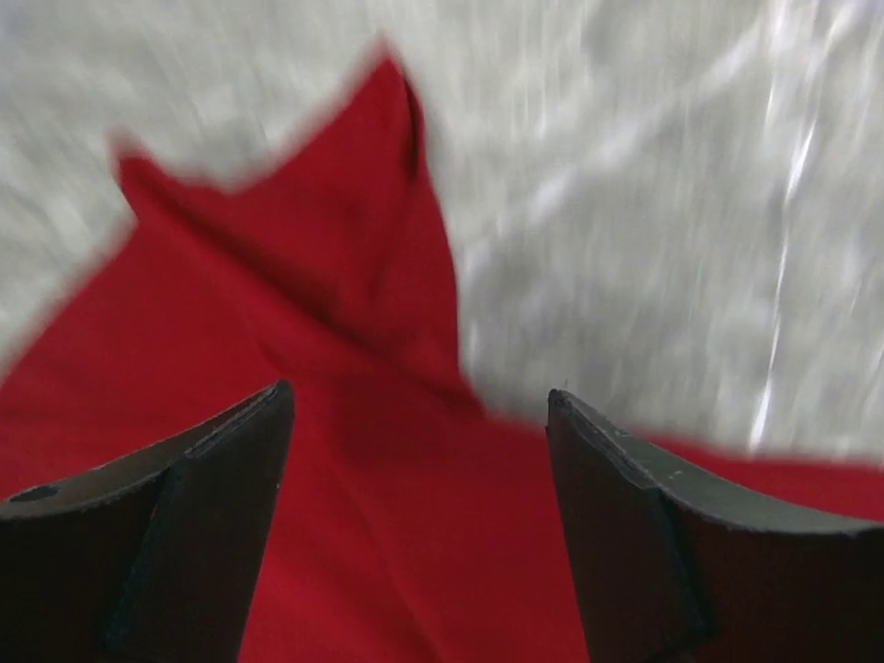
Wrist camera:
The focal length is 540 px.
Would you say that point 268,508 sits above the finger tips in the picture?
No.
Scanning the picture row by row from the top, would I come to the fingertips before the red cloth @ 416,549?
Yes.
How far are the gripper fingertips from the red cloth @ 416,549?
~4.6 in.
